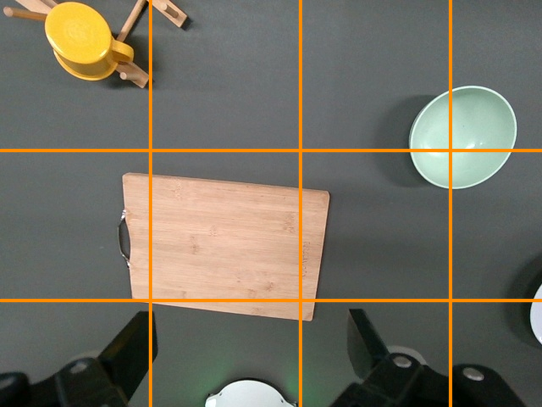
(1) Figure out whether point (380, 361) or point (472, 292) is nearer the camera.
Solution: Point (380, 361).
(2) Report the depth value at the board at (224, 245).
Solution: 54.8 centimetres.
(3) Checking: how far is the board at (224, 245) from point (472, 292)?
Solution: 43.0 centimetres.
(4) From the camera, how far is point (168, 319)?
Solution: 61.8 centimetres.
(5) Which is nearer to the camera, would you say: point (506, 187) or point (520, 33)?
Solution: Point (520, 33).
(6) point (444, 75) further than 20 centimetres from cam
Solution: Yes.
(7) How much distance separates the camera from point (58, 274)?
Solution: 60.3 centimetres.
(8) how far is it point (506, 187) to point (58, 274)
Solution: 77.9 centimetres.
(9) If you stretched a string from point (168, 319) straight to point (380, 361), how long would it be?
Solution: 58.0 centimetres.
